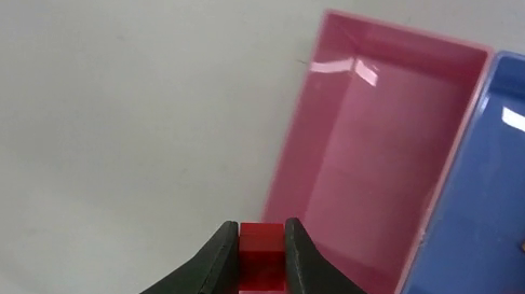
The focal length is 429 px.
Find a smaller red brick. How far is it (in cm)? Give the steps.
Pixel: (260, 263)
Opposite edges: (263, 223), (263, 291)
Size in pixels = 291 - 223 = 68 px
Actual size: about 2.1 cm
Depth = focal length * actual size / size in pixels = 429 * 2.1 / 68 = 13.2 cm
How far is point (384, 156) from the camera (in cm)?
25.6
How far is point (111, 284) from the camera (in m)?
0.35
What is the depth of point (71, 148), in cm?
35.7
